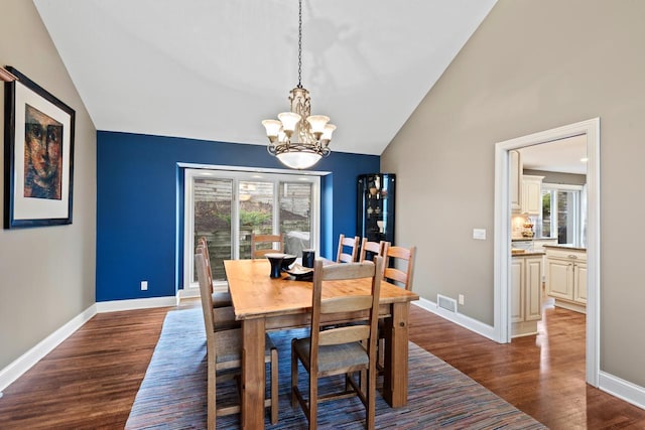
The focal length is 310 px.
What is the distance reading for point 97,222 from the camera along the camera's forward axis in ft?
12.9

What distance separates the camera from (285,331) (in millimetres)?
3406

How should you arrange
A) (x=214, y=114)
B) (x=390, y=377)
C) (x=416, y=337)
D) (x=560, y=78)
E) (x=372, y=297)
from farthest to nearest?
1. (x=214, y=114)
2. (x=416, y=337)
3. (x=560, y=78)
4. (x=390, y=377)
5. (x=372, y=297)

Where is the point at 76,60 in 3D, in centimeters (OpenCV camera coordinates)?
(-247, -155, 312)

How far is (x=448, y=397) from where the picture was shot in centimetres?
219

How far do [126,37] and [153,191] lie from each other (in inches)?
72.5

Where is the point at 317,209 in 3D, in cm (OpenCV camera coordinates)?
(-8, -9, 539)

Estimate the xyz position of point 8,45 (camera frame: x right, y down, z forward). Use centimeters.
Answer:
(-232, -125, 230)

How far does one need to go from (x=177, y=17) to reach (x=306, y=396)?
3390mm

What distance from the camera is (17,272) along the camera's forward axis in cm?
243

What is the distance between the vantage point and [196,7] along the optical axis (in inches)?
110

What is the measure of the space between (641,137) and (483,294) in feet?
6.31

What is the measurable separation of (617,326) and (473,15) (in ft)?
10.2

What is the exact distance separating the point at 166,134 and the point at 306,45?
2.22m

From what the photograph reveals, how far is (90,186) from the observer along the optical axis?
374 centimetres

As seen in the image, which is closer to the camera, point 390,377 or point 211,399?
point 211,399

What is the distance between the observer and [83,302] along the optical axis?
3574 millimetres

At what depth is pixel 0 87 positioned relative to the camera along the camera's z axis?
219 centimetres

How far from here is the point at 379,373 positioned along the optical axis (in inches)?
87.1

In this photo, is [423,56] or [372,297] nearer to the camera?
[372,297]

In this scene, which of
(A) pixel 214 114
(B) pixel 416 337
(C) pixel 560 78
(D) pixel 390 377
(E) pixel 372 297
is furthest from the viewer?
(A) pixel 214 114

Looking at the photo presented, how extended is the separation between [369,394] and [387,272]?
1.05 m

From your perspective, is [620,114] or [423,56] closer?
[620,114]
